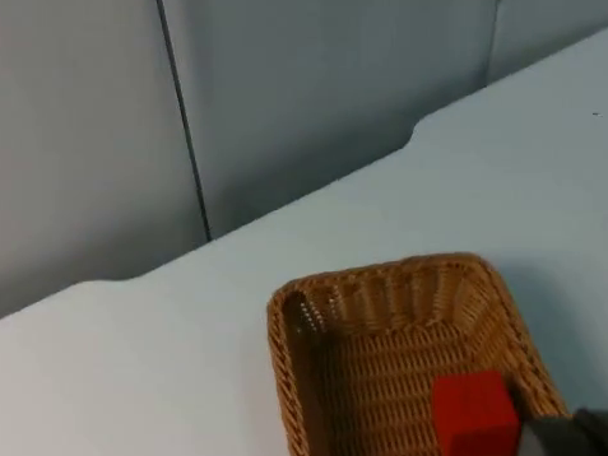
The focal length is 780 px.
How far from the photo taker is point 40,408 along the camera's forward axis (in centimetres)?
67.2

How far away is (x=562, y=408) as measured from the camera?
1.830 feet

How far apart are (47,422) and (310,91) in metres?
0.410

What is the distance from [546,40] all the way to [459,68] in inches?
5.13

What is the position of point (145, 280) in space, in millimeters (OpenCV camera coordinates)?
(-157, 52, 770)

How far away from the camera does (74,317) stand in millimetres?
741

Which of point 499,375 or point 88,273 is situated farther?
point 88,273

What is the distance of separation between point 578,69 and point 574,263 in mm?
320

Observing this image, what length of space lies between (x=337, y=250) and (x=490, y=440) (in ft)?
0.877

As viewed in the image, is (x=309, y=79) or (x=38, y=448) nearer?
(x=38, y=448)

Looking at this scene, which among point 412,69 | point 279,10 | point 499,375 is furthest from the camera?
point 412,69

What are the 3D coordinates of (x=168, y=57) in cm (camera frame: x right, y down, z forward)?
(-12.0, -15.0, 69.3)

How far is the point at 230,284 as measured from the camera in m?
0.757

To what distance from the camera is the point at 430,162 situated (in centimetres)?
86.7

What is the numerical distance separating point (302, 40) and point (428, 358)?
0.328 meters

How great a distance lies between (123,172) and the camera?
0.746 metres

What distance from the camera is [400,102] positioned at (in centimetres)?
89.3

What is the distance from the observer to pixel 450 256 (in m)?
0.665

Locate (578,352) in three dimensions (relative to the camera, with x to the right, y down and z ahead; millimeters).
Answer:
(233, 106, 675)

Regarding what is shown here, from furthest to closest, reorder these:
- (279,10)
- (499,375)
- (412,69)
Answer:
(412,69), (279,10), (499,375)

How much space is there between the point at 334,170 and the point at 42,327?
366mm

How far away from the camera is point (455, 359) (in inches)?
26.12
